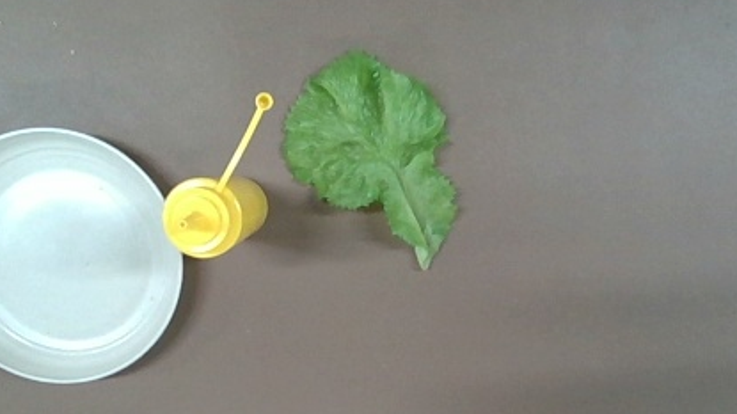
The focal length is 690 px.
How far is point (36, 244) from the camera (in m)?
0.543
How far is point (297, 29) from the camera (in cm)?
52.2
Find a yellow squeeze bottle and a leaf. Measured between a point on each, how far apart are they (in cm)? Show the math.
Yellow squeeze bottle: pixel (212, 214), depth ≈ 40.0 cm
Leaf: pixel (366, 125), depth ≈ 51.7 cm
Difference in the image plane ≈ 12.2 cm
Depth difference = 51.7 - 40.0 = 11.7 cm
Total distance = √(difference in the image plane² + depth difference²) = √(12.2² + 11.7²) = 16.9 cm
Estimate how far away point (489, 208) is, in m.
0.546
